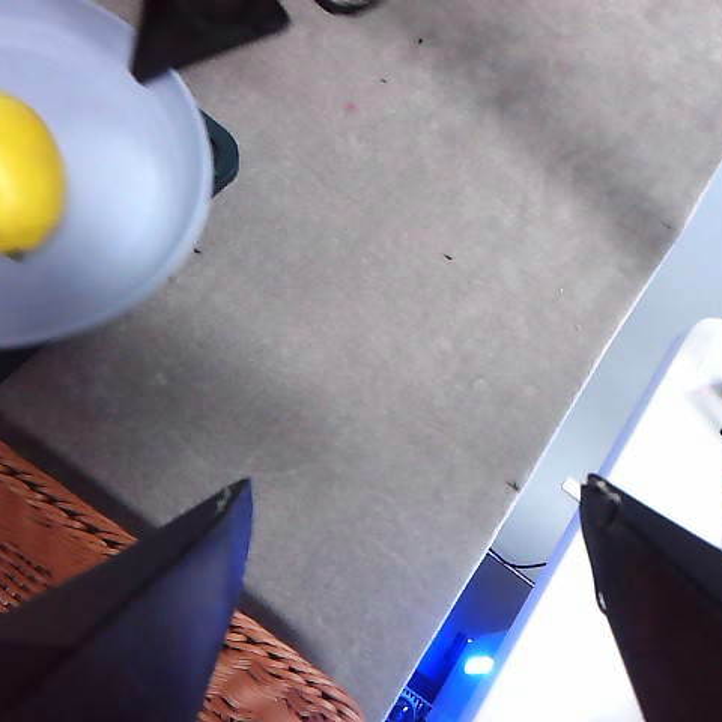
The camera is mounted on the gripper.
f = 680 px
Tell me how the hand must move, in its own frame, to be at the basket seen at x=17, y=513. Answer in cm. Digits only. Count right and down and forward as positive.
[-19, 11, 16]
